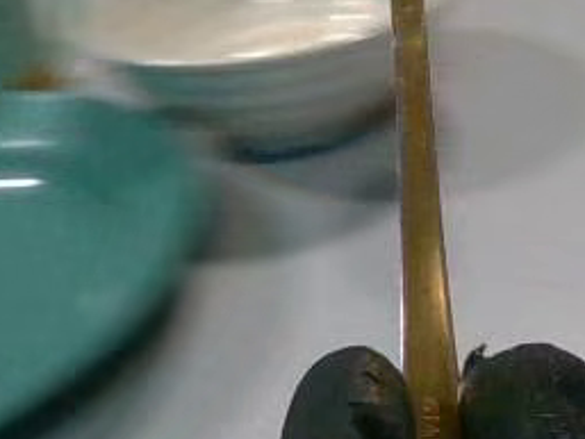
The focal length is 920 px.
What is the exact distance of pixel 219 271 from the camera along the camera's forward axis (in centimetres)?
31.9

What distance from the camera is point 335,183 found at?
1.154 feet

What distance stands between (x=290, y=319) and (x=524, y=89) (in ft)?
0.520

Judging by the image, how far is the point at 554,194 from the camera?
322mm

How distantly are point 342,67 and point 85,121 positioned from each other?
0.102 m

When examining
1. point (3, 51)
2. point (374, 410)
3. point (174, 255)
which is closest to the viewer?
point (374, 410)

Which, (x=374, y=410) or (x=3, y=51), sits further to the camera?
(x=3, y=51)

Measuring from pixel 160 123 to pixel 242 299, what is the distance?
0.081 m

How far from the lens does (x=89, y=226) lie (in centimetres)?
33.7

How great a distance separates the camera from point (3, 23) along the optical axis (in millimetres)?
422

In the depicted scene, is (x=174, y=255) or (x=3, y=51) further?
(x=3, y=51)

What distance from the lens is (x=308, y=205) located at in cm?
34.2

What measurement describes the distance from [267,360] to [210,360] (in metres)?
0.018

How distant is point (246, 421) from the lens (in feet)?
0.850

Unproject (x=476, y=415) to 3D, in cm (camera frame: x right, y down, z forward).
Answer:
(1.7, 1.8, 8.1)

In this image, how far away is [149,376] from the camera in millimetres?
281

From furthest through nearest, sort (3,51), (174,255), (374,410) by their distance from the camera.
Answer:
(3,51) → (174,255) → (374,410)

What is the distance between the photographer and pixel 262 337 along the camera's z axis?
0.287 m

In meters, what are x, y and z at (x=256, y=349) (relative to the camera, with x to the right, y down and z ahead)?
(-0.011, 0.041, 0.283)

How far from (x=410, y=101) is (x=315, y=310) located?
0.557 feet

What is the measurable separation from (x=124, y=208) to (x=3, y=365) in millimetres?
75

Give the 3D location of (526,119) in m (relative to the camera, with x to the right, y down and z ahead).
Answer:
(0.094, -0.039, 0.364)
